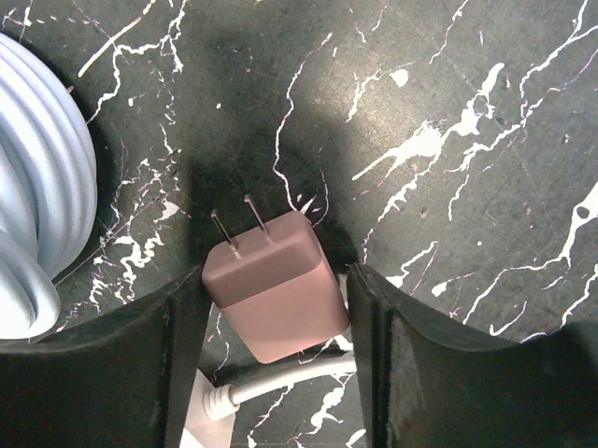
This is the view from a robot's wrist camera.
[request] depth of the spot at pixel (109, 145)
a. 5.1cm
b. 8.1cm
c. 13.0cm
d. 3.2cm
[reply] c
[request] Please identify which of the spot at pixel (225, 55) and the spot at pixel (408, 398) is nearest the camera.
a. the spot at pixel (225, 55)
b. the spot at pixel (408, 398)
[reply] b
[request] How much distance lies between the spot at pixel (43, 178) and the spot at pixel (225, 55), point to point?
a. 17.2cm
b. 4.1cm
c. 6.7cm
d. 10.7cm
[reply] c
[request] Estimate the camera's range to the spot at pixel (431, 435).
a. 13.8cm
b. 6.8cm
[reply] b
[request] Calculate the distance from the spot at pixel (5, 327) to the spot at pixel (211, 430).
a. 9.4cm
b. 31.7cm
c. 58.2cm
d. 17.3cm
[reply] a
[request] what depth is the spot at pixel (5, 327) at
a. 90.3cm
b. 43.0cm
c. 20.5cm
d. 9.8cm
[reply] d
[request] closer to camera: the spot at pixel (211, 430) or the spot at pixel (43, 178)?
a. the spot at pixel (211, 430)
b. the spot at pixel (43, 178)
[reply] b
